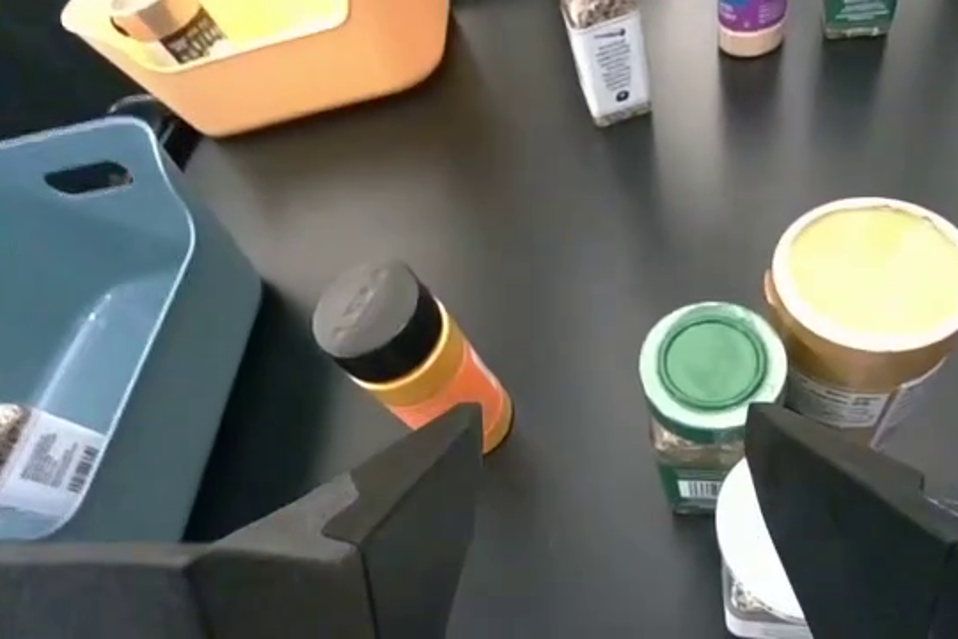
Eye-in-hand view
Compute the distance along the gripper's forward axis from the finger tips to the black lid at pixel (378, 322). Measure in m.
0.101 m
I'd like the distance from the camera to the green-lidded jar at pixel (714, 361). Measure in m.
0.174 m
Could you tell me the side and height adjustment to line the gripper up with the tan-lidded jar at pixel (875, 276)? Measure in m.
right: 0.085 m, up: 0.010 m
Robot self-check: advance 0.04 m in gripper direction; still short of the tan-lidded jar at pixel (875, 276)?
yes
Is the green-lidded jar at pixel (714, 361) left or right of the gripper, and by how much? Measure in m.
right: 0.035 m
